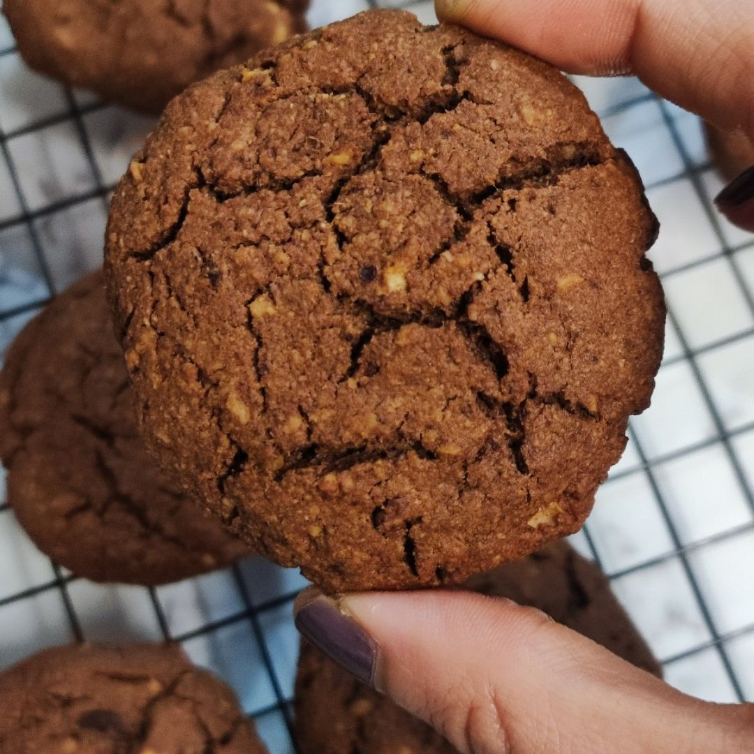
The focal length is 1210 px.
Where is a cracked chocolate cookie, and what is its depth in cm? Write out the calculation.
Position in the image: (386, 301)
Edges: (277, 47), (495, 563)
Apparent size = √((495 − 277)² + (563 − 47)²) = 560 px
Physical size ≈ 7.6 cm
Depth = focal length × physical size / apparent size = 1210 × 7.6 / 560 = 16.4 cm
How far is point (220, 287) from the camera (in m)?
0.162
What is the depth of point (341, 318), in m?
0.160
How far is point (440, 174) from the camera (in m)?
0.162
